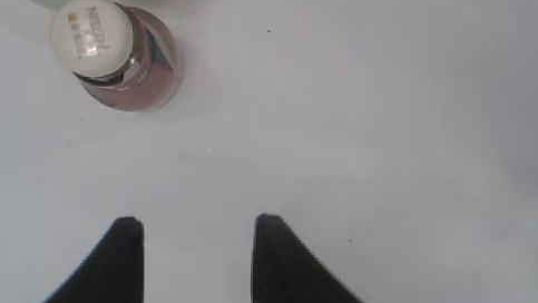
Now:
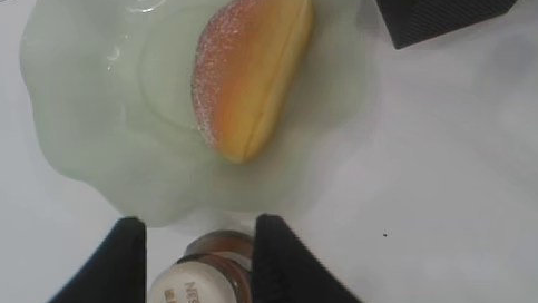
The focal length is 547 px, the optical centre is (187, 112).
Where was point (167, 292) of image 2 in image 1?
[70, 16]
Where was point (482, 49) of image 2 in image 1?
out of view
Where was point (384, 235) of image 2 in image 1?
[268, 31]
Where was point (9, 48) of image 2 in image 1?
out of view
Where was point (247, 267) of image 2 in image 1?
[145, 25]
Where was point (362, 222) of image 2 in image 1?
[250, 19]
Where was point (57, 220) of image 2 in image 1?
out of view
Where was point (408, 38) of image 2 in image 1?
out of view
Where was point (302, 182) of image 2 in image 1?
out of view
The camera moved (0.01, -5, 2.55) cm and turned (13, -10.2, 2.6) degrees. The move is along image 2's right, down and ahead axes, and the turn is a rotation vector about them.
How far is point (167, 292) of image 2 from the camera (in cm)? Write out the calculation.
Same point in image 1: (70, 16)
Lens distortion: small
Corrected for the turn = (70, 16) rotated by (-13, 10.2, -2.6) degrees = (169, 145)
Parallax in y = 145 - 292 = -147 px
Pixels from centre = 145 - 112 = 33 px
Depth = (focal length · move down - pixels from centre · move ahead) / parallax = (547 · (-5) - 33 · 2.55) / (-147) = (-2735 - 84.15) / (-147) = -2819.15 / (-147) = 19.2 cm
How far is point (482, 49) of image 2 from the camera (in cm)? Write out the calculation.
Same point in image 1: out of view, so can't triangulate
Depth by eye ≈ 34.4 cm
